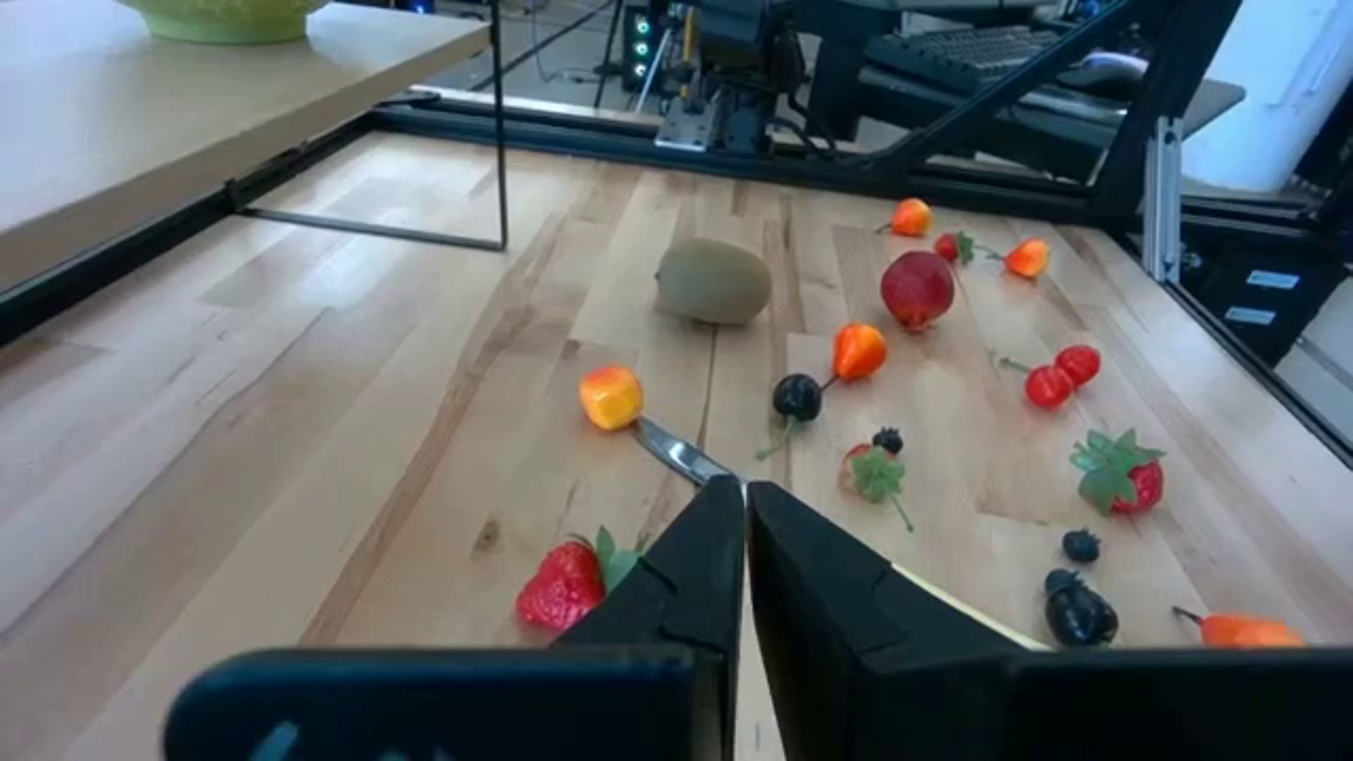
If the strawberry near <1125, 474> slides left in the image, does the sideways gap between it and the kiwi get smaller?
a) no
b) yes
b
In 'from the camera, the strawberry near <1125, 474> is on the ___ of the kiwi', which option is correct, right or left?
a) left
b) right
b
After a quarter turn clockwise of the image, which of the strawberry near <1125, 474> or the kiwi lies closer to the left edge?
a) the strawberry
b) the kiwi
a
